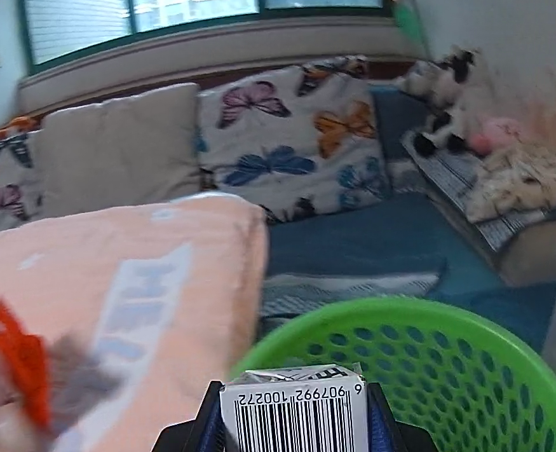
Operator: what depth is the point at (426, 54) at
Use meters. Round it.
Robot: approx. 1.49m
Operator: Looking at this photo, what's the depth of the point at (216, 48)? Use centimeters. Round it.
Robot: approx. 181cm
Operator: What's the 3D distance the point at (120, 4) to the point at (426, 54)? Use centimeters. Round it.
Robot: approx. 159cm
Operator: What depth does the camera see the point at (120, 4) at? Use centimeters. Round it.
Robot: approx. 179cm
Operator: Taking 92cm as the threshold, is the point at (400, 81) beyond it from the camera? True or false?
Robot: true
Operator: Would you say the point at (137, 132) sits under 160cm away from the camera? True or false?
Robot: true
